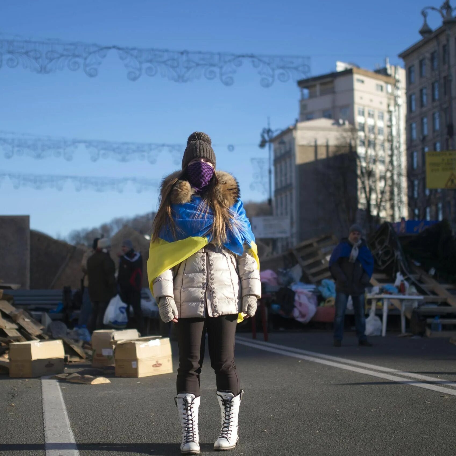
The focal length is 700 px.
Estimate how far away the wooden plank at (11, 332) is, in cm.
1104.7
